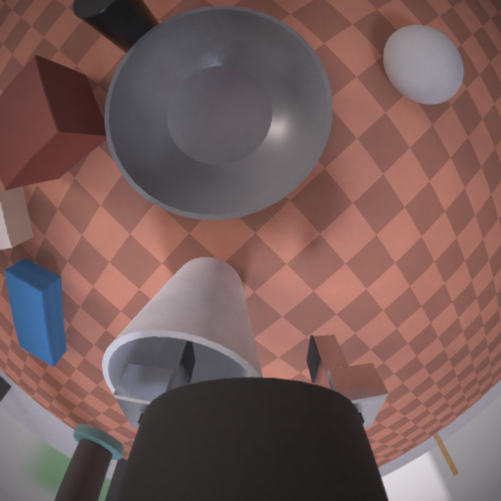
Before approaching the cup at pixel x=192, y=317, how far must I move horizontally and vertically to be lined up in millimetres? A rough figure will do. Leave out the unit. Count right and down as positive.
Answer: [-23, -40]
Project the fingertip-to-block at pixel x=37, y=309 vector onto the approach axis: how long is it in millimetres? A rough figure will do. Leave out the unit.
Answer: 27
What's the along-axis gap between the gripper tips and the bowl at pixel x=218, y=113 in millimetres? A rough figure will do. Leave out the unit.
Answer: 54
